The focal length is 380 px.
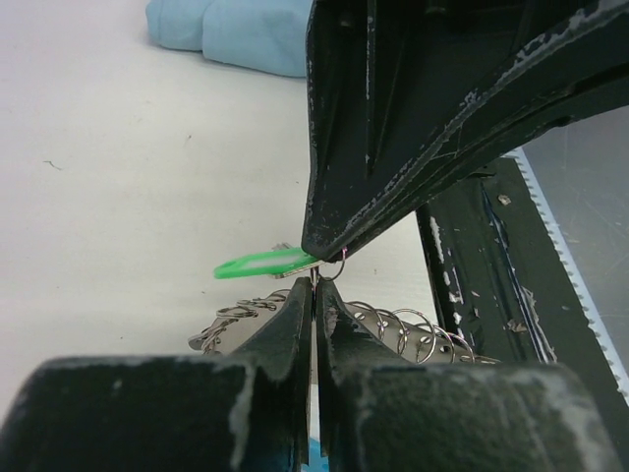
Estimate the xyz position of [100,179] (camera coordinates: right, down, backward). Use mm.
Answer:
(-178, -45, -308)

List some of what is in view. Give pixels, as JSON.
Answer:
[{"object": "green tag", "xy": [257, 265]}]

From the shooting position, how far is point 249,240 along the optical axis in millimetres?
299

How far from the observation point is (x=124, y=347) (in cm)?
23.9

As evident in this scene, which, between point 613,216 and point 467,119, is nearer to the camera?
point 467,119

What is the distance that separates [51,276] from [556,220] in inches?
16.67

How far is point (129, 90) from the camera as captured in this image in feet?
1.22

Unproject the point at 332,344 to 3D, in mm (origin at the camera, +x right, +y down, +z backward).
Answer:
(3, 24, -83)

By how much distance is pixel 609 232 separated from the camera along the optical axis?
367 mm

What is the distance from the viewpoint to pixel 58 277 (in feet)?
0.84

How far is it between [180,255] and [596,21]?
0.27 metres

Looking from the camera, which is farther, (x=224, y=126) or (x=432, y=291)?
(x=224, y=126)

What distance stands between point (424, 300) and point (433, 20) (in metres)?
0.23

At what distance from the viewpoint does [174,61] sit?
41.0 centimetres

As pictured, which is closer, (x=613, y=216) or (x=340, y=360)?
(x=340, y=360)

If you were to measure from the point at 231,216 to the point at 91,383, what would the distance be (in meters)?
0.28

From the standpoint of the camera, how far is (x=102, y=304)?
0.827ft

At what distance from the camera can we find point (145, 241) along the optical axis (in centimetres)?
28.3
